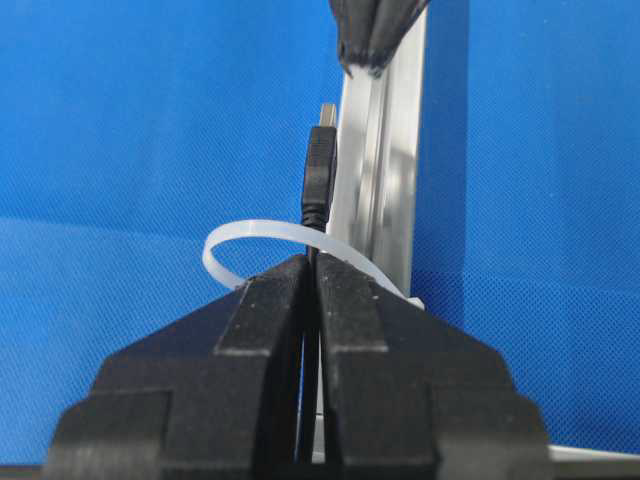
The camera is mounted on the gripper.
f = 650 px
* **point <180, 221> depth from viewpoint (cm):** 24.9
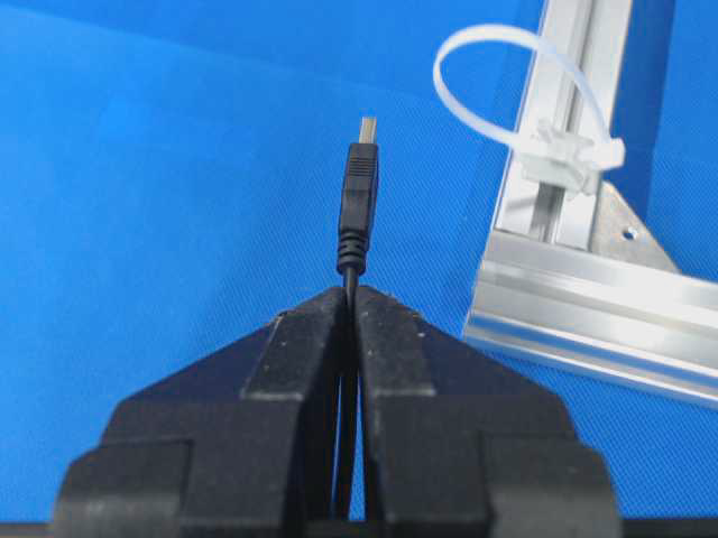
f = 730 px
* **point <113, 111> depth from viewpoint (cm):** 28.3
